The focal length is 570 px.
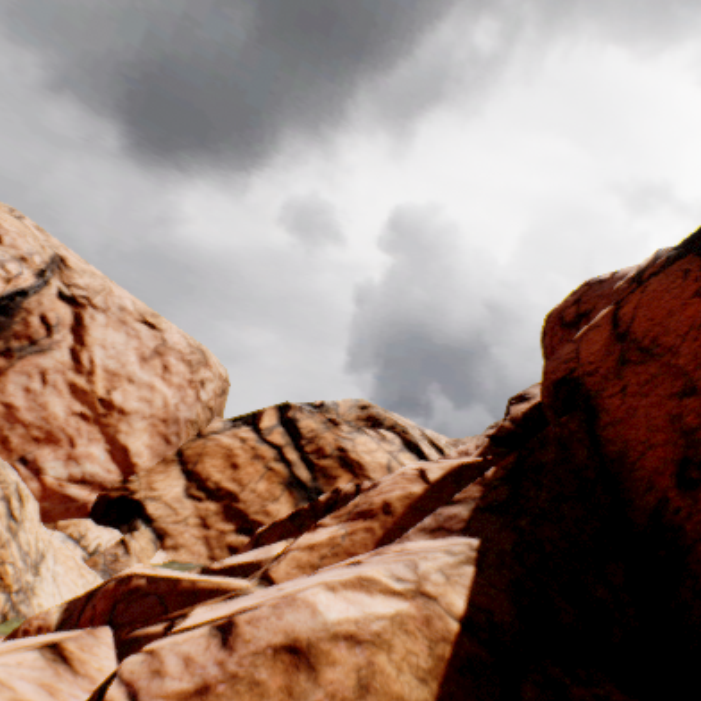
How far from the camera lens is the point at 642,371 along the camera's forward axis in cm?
1284

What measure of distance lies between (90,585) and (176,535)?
7.89 metres

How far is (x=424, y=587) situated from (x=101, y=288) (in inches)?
1336

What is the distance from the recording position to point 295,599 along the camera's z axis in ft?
25.0

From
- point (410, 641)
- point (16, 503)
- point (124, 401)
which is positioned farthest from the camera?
point (124, 401)

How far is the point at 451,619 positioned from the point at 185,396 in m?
33.3

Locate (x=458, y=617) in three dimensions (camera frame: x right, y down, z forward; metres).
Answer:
(1.45, 3.59, 8.36)

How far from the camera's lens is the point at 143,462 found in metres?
35.1

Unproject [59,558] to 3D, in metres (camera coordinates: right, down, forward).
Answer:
(-11.29, 7.89, 22.90)

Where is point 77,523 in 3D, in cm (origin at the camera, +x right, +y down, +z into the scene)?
(-1253, 771, 2691)

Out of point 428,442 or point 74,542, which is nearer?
point 74,542

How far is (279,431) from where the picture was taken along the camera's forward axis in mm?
39166

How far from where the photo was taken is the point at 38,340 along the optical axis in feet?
107

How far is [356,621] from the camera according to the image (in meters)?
7.57

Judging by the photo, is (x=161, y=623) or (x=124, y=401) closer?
(x=161, y=623)

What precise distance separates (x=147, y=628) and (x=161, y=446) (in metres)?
25.2

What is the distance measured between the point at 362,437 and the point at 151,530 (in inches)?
572

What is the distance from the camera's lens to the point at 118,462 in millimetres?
34050

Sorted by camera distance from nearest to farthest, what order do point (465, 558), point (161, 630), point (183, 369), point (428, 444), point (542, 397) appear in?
point (465, 558) < point (161, 630) < point (542, 397) < point (183, 369) < point (428, 444)

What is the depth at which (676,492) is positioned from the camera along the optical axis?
1091cm

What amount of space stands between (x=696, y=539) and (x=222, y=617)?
25.9 feet

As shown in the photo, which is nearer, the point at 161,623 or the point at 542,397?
the point at 161,623

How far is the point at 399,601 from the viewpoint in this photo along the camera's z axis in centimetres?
813
